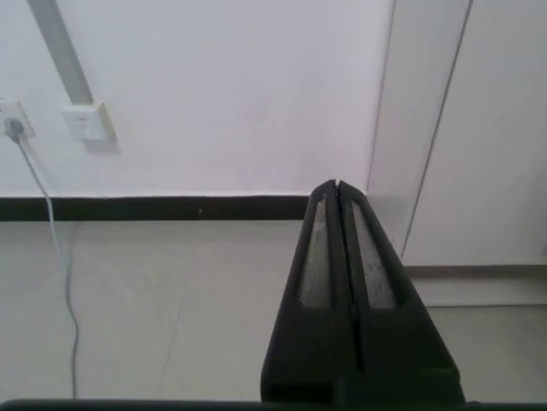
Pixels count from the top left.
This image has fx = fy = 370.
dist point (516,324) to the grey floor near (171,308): 58.6 cm.
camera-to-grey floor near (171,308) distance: 63.4 cm.
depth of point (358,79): 58.0 cm.
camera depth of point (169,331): 60.6 cm.
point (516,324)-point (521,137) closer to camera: Point (521,137).
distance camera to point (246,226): 74.2 cm.
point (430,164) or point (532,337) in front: Point (430,164).
